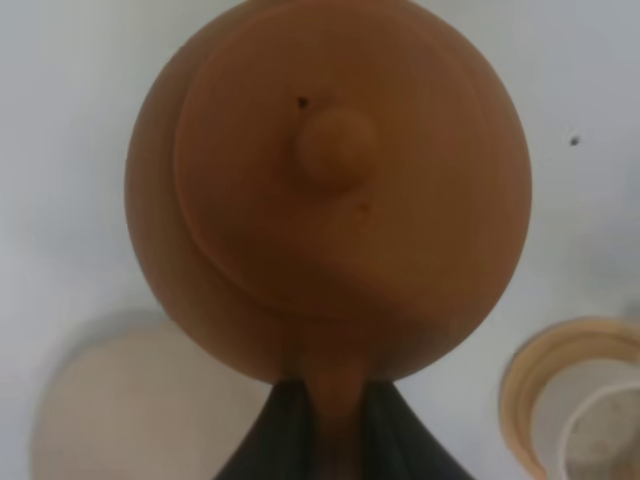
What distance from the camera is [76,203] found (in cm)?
24.5

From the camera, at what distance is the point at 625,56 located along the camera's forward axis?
0.690 feet

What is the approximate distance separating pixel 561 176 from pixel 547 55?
4.2cm

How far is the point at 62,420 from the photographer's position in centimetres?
25.2

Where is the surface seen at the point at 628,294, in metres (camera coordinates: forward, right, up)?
(0.223, 0.111, -0.020)

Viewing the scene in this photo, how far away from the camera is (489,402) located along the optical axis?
23.7 cm

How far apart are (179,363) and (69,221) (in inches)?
2.84

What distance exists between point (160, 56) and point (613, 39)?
0.527ft

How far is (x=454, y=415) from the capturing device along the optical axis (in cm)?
23.9

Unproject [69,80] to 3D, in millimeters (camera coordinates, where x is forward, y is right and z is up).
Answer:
(238, -97, 61)

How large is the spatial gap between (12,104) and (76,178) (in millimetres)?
38

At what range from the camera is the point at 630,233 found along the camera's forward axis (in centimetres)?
22.0

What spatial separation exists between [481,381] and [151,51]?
177mm

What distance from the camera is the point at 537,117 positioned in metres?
0.22

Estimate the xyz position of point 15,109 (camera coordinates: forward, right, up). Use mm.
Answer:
(242, -119, 51)

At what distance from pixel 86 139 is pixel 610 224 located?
0.651 feet

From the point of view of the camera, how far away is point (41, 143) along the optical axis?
243 millimetres

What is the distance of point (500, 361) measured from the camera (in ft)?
0.77
